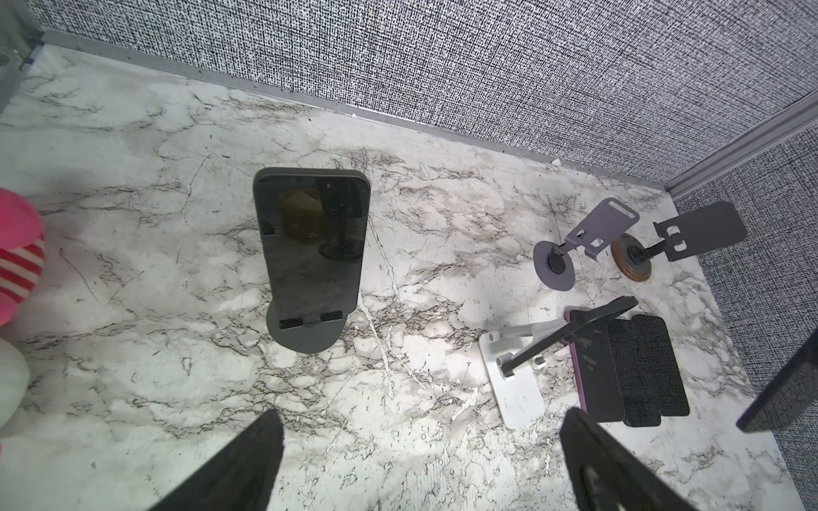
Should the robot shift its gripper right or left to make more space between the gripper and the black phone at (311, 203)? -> Right.
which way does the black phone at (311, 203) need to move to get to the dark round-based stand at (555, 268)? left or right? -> Right.
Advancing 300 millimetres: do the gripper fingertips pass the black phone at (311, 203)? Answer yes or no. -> Yes.
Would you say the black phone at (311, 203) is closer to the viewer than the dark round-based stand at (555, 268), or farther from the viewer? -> Closer.
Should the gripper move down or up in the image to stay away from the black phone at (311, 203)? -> Down.
